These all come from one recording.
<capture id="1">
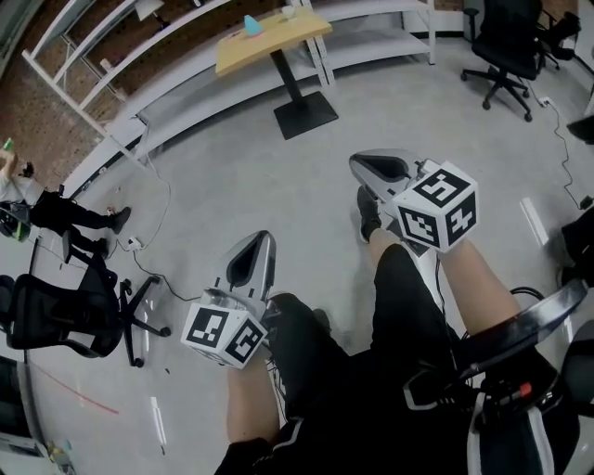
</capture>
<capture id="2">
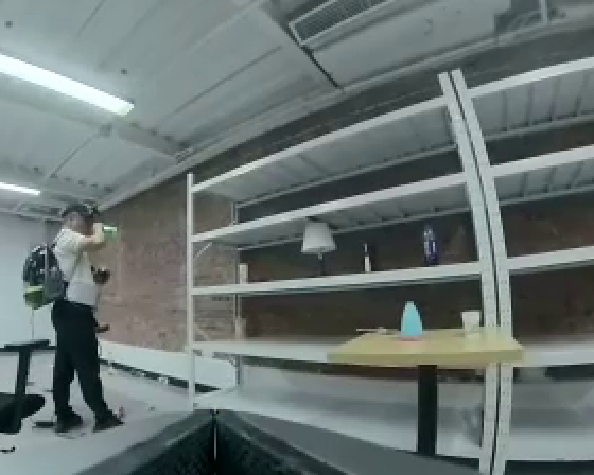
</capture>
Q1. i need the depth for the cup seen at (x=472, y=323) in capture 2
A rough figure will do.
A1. Estimated at 1.1 meters.

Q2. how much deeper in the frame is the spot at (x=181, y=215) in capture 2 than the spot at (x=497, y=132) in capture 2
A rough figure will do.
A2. Around 1.5 meters deeper.

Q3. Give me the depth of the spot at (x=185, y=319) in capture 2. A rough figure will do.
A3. The camera is 3.2 meters from the spot at (x=185, y=319) in capture 2.

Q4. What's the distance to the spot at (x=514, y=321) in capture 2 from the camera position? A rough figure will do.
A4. That's 1.8 meters.

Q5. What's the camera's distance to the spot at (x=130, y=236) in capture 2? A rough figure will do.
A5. Its depth is about 4.0 meters.

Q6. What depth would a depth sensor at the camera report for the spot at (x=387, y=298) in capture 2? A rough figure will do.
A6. Roughly 2.3 meters from the viewpoint.

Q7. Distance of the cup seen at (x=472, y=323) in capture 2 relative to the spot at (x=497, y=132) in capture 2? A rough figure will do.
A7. About 1.4 meters.

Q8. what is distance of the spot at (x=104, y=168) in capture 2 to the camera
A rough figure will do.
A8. 4.0 meters or so.

